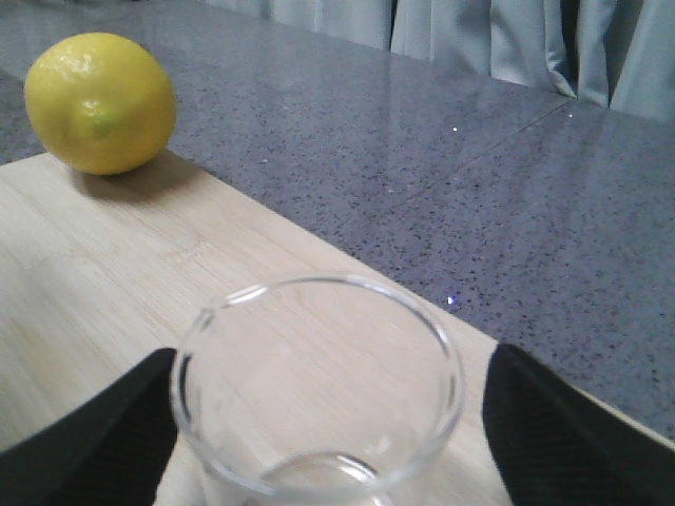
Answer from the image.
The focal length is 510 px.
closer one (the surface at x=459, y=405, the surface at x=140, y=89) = the surface at x=459, y=405
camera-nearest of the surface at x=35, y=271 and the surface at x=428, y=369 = the surface at x=428, y=369
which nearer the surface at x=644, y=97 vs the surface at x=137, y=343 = the surface at x=137, y=343
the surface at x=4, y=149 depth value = 325 mm
